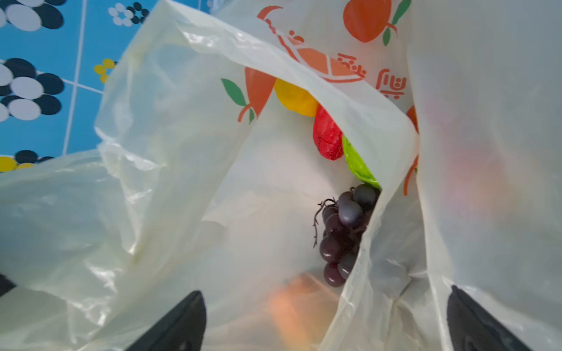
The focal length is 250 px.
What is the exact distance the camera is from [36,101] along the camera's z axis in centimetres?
51.8

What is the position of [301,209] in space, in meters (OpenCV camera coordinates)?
(0.027, 0.037, 0.291)

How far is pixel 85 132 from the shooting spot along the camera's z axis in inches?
22.64

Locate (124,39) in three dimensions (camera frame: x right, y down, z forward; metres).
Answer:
(-0.305, -0.258, 0.544)

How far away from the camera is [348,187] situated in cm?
25.7

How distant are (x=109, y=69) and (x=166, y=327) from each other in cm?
60.7

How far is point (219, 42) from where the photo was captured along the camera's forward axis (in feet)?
0.362

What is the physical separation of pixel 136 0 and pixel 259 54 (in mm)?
573

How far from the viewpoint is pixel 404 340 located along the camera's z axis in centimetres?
15.3

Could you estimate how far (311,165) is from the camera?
0.295 m

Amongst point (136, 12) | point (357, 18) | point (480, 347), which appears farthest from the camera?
point (136, 12)

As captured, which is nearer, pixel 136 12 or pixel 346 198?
pixel 346 198

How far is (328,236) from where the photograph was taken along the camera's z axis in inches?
8.38

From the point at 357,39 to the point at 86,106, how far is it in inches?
22.53

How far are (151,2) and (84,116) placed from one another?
0.253 metres

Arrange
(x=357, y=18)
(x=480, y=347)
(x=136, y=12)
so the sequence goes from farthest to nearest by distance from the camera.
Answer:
(x=136, y=12)
(x=357, y=18)
(x=480, y=347)

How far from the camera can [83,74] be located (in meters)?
0.535

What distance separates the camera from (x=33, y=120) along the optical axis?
528 mm

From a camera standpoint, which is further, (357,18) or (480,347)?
(357,18)

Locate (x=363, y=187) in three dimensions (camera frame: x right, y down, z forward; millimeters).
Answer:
(72, 10, 204)

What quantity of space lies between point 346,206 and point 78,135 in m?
0.594

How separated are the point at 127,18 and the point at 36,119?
237mm
